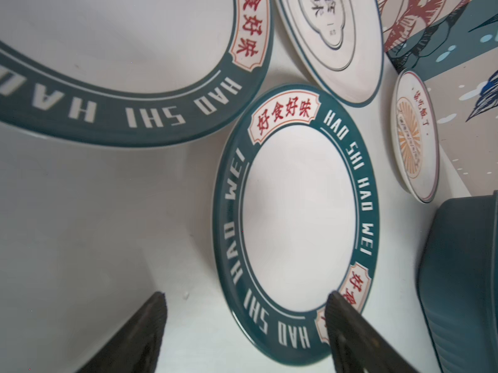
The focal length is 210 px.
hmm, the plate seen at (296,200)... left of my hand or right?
right

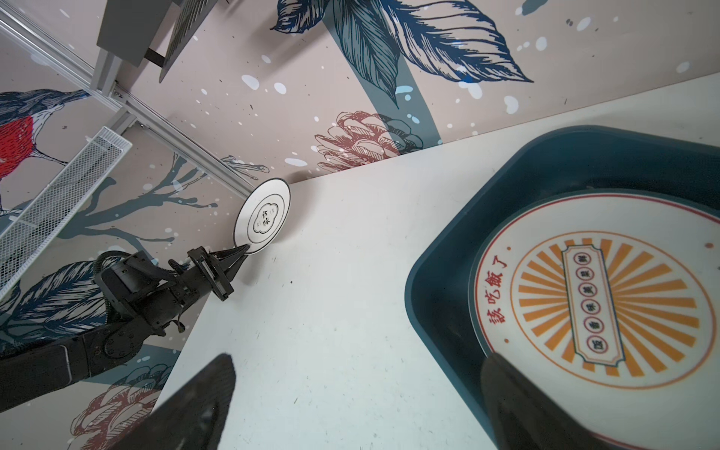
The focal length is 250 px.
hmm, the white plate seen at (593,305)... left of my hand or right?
right

